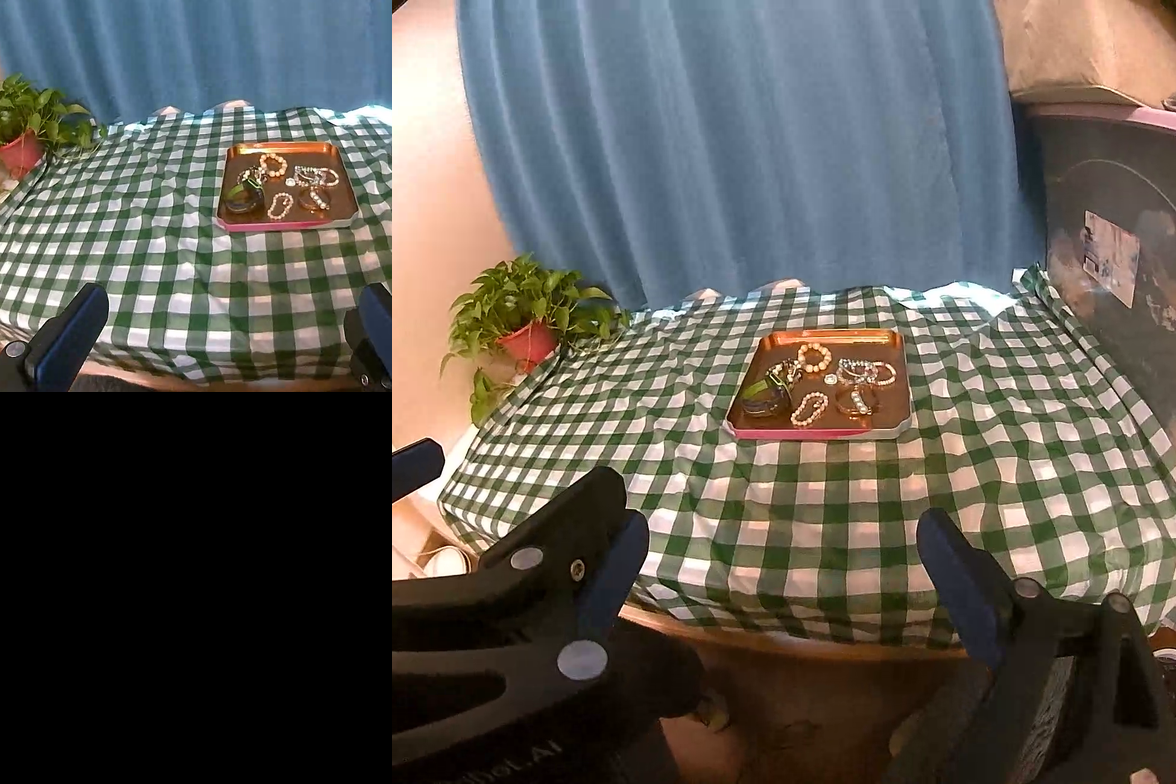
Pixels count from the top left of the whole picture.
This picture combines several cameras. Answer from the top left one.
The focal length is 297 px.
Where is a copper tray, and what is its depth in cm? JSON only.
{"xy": [346, 204], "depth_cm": 52.2}
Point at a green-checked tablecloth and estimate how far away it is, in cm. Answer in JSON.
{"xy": [182, 257], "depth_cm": 46.9}
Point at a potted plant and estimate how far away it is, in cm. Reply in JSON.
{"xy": [14, 132], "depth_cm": 63.7}
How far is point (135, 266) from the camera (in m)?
0.471
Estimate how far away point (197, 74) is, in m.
0.749
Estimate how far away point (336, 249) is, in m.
0.448
